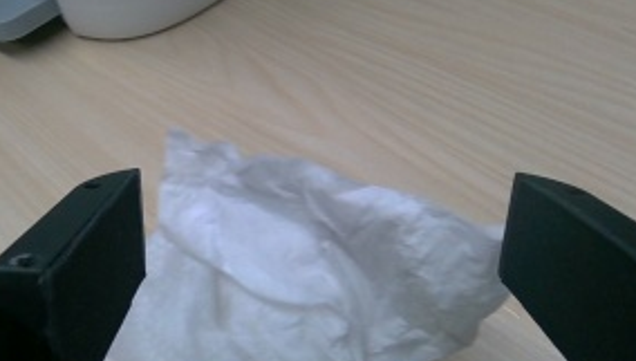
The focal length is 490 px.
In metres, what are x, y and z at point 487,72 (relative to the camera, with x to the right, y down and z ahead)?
(0.089, -0.057, 0.265)

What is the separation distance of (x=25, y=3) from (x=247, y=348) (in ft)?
0.696

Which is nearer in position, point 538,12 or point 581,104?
point 581,104

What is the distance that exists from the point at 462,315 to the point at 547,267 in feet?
0.158

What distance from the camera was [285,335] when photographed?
0.148 m

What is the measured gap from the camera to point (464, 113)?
244 mm

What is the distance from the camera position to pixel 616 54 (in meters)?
0.285

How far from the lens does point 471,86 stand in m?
0.258

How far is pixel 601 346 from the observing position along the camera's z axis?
0.259ft

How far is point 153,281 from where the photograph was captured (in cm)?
16.8

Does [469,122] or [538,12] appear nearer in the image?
[469,122]

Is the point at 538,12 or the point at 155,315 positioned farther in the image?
the point at 538,12

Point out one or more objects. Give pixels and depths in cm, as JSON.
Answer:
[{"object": "crumpled tissue", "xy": [305, 263], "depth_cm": 15.0}]

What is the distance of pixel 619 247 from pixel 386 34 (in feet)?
0.743

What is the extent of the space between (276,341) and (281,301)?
0.012 m

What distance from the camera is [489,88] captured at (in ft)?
0.844

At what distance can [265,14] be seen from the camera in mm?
285

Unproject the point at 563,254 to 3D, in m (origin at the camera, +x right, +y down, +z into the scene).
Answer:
(0.041, 0.012, 0.086)
